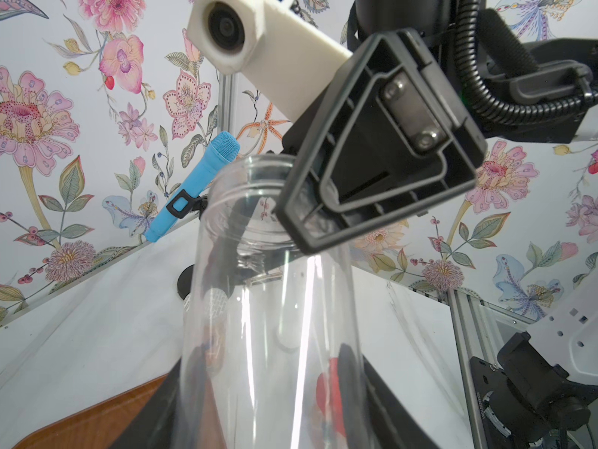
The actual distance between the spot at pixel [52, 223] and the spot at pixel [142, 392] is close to 13.1 in.
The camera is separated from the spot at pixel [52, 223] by 16.3 in.
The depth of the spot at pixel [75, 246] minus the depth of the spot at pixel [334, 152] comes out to 15.5 in.
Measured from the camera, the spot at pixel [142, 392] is 13.0 in away.
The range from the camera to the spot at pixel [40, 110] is 13.9 in.
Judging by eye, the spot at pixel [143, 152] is 21.7 in from the camera.
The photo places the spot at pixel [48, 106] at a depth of 14.2 in.
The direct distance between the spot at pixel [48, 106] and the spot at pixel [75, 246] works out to 9.8 in.
